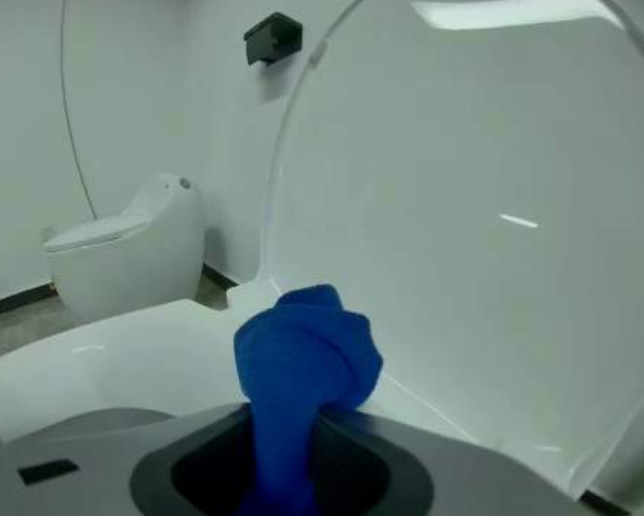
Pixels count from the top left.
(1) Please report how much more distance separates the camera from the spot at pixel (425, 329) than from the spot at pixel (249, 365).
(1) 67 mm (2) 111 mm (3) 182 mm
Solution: 1
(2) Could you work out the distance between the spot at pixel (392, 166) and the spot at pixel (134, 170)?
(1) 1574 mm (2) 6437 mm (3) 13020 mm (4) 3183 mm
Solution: 1
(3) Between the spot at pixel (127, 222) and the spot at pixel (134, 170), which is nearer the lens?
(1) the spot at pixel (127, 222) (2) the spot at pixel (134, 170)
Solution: 1
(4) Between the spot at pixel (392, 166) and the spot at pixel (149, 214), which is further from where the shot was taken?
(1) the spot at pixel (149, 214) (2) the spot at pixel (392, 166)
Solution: 1
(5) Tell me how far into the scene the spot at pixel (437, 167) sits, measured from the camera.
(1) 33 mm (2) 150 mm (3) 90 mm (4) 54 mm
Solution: 2
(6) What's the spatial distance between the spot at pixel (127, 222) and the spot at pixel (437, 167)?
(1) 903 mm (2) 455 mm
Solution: 1
